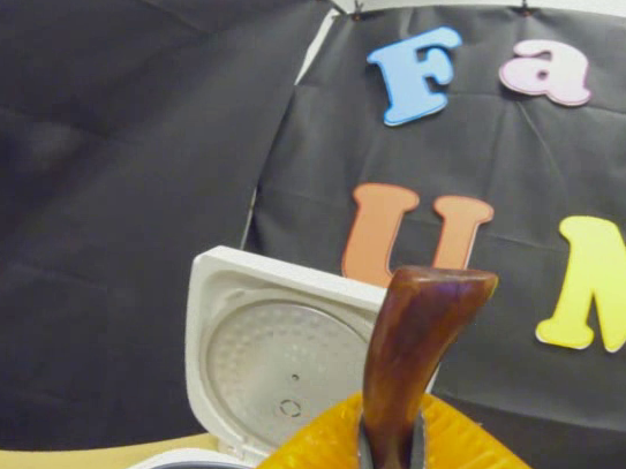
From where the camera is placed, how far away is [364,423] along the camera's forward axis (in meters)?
0.104

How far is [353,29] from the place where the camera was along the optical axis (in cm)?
104.7

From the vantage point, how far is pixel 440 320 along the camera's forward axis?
0.091 meters

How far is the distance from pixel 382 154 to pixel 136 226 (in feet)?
2.060

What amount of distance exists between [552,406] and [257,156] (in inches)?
37.14

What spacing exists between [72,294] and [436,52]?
1.143 m

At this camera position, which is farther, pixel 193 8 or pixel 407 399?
pixel 193 8

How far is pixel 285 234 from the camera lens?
87.5cm

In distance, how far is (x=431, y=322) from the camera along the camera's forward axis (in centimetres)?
9.2

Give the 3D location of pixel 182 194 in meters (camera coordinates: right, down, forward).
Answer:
(-0.344, -0.119, 0.924)

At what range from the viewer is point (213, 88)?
94.6 centimetres

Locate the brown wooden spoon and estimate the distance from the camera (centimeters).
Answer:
[413,346], 9.3 centimeters

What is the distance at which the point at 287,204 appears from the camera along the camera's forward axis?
2.934 ft

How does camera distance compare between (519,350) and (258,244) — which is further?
(258,244)

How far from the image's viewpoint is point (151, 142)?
0.868 m

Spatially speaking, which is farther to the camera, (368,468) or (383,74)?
(383,74)

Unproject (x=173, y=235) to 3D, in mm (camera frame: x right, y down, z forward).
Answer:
(-361, 1, 905)

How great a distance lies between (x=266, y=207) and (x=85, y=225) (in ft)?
1.501
